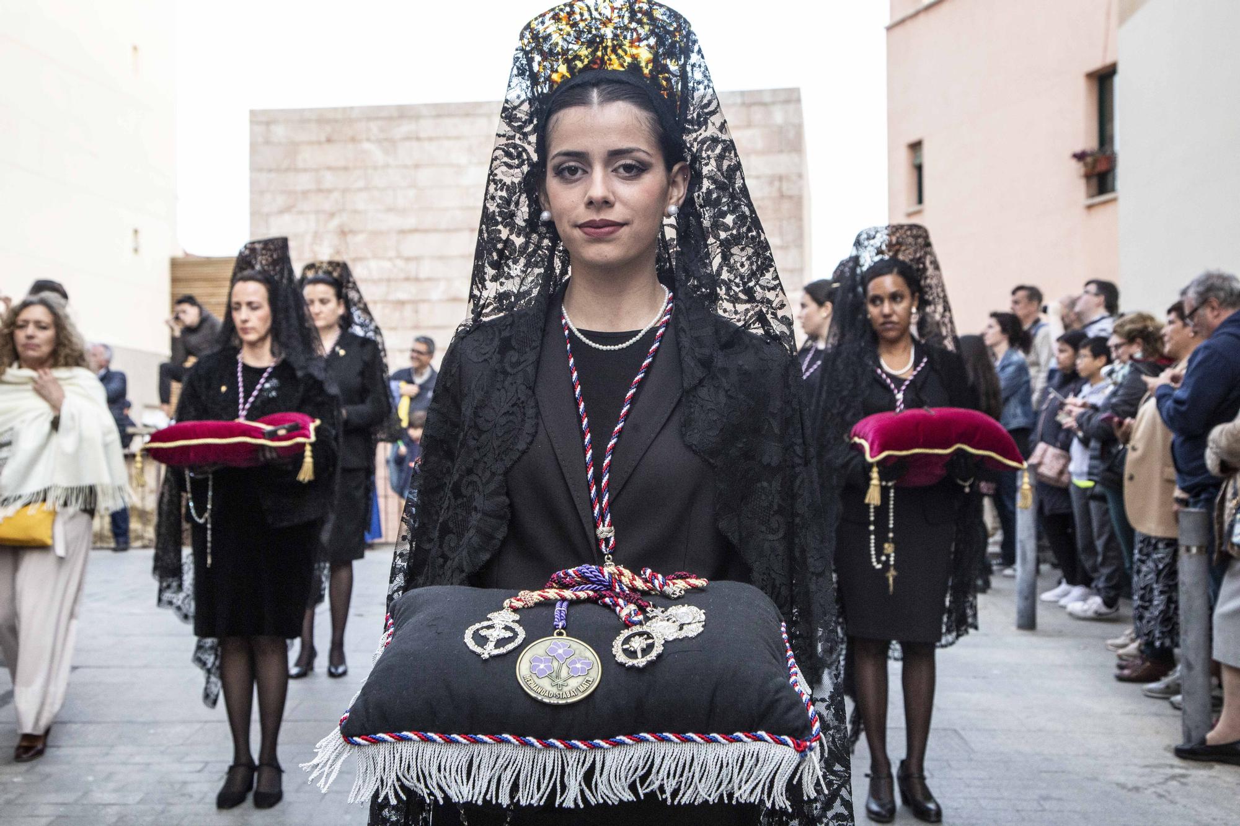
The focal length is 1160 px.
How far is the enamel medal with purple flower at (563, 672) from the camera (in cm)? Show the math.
Endpoints: (515, 667), (601, 667)
True size ≈ 12.9 cm
Size in pixels = 601 - 515 = 86 px
Depth = focal length · true size / size in pixels = 1160 · 12.9 / 86 = 174.0 cm
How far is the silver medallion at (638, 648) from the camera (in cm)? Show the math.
Endpoints: (612, 646), (663, 646)
True size ≈ 7.8 cm
Size in pixels = 663 - 612 = 51 px
Depth = focal length · true size / size in pixels = 1160 · 7.8 / 51 = 177.4 cm
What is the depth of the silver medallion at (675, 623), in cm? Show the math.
Endpoints: (645, 627), (705, 617)
True size ≈ 9.7 cm
Size in pixels = √((705 - 645)² + (627 - 617)²) = 61 px
Depth = focal length · true size / size in pixels = 1160 · 9.7 / 61 = 184.5 cm
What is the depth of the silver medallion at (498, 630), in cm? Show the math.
Endpoints: (470, 649), (519, 617)
True size ≈ 9.3 cm
Size in pixels = √((519 - 470)² + (649 - 617)²) = 59 px
Depth = focal length · true size / size in pixels = 1160 · 9.3 / 59 = 182.8 cm
